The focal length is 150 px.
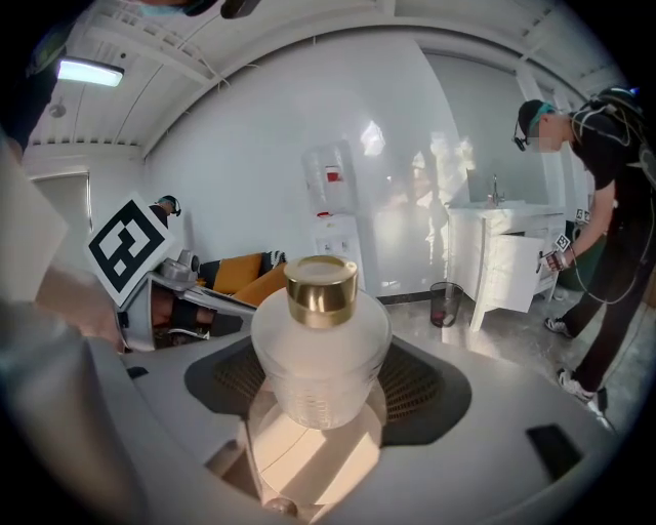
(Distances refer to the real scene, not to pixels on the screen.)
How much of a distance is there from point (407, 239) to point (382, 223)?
0.241m

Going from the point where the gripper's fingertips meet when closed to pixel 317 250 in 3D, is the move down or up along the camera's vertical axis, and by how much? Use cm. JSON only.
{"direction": "up", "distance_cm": 9.7}

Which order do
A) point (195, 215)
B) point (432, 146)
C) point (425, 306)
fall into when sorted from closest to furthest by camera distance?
1. point (432, 146)
2. point (425, 306)
3. point (195, 215)

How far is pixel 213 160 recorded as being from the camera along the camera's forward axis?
48.74 inches

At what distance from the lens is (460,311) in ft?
3.192

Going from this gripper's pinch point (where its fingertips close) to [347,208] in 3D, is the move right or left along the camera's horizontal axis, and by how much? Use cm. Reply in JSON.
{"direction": "right", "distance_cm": 15.6}

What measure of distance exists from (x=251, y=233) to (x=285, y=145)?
2.778 ft

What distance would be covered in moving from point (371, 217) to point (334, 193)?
0.384 metres

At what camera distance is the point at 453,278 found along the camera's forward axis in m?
1.046

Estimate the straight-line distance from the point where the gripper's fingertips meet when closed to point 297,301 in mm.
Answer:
61

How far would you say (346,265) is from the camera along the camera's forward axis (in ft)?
0.205

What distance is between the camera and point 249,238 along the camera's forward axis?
4.613ft

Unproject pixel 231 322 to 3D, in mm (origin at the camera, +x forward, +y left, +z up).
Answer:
(117, 83, -57)

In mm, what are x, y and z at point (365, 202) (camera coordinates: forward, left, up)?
(1136, -304, 425)

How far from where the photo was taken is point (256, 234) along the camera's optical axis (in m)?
1.376

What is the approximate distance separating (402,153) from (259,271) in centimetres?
153.2

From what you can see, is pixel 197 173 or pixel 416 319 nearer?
pixel 416 319

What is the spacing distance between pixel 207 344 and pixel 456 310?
1.339 meters

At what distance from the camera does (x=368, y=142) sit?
3.272 feet

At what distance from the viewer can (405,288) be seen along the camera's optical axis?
1.263 metres

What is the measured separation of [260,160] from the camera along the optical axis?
1.170 meters

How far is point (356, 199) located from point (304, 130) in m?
0.715

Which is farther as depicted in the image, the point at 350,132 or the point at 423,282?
the point at 423,282

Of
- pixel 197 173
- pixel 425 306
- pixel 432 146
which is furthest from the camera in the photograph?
pixel 197 173

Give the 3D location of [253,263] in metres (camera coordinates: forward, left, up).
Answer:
(1.282, 0.635, -0.049)

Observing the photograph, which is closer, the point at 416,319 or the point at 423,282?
the point at 416,319

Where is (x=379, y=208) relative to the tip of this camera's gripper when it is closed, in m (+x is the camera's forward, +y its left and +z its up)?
(1.021, -0.421, 0.430)
